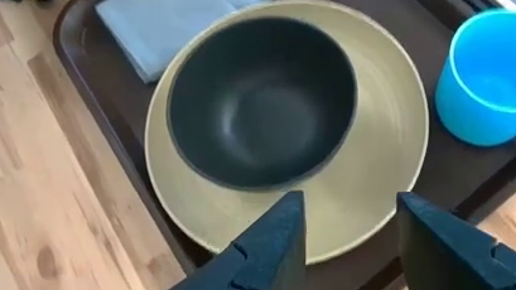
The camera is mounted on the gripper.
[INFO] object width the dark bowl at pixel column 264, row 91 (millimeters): 147
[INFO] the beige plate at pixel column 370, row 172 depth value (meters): 0.364
